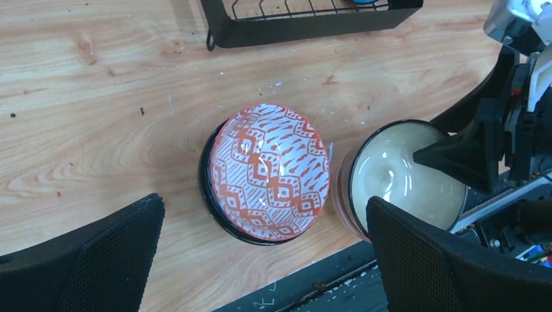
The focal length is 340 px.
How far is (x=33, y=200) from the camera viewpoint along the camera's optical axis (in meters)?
0.287

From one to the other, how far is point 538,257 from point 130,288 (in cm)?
61.4

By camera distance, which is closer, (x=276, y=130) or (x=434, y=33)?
(x=276, y=130)

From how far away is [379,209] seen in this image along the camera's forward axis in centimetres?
13.3

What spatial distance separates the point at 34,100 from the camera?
30.3 centimetres

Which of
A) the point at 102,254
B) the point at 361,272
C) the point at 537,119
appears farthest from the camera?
the point at 361,272

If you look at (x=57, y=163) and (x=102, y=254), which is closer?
(x=102, y=254)

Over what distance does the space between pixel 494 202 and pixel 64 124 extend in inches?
22.43

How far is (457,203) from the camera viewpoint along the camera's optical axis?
345 millimetres

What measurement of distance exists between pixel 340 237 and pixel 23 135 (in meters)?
0.341

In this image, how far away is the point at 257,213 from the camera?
0.294 metres

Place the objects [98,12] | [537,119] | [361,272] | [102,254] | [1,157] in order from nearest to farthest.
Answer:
[102,254], [537,119], [1,157], [98,12], [361,272]

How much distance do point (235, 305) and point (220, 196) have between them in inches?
5.55

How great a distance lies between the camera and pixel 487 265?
2.95 inches

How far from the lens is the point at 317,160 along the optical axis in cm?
32.4

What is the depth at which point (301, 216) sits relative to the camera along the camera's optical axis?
0.307m

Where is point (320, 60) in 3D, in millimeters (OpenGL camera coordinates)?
(58, 124, -446)

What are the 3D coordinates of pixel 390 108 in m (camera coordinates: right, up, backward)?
(0.158, 0.067, -0.478)

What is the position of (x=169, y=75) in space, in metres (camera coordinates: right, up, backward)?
(-0.114, 0.087, -0.361)

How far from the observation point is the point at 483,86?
30.4cm

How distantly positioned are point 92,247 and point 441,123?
0.359 metres

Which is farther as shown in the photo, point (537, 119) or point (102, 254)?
point (537, 119)

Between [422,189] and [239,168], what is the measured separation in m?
0.193
